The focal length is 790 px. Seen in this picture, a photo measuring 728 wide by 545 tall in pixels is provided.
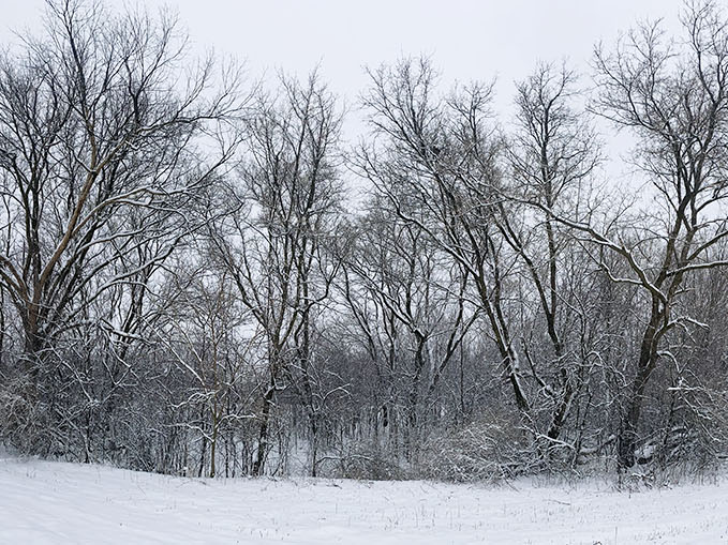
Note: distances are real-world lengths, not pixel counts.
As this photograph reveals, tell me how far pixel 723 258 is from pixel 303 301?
1195 cm

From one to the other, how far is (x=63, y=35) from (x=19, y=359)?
761 centimetres

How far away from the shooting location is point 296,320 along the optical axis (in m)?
24.7

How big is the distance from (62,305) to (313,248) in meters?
7.41

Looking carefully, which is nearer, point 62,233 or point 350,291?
point 62,233

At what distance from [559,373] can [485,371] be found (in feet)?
20.5

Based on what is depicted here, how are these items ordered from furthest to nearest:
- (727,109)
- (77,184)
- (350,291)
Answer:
(350,291)
(77,184)
(727,109)

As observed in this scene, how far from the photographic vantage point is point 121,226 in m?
23.4

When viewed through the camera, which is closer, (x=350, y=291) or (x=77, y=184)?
(x=77, y=184)

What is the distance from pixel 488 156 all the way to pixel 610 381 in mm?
6320

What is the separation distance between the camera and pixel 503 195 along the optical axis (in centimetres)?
1874

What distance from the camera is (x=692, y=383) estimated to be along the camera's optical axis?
18.5m

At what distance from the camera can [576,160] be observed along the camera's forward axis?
19.7 m

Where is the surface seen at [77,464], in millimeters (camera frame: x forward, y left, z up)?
(17819, 6067, -4125)

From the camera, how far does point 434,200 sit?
68.0 feet

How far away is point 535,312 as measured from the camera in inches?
821

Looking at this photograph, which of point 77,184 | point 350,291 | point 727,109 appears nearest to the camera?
point 727,109

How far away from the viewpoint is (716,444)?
18366 mm

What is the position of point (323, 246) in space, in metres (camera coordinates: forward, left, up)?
(25.44, 1.22, 0.81)

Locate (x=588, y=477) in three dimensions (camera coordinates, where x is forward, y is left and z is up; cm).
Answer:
(1834, -534, -487)

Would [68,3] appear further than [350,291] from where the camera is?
No

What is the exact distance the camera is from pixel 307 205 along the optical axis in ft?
79.9

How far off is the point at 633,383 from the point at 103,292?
15.7 metres
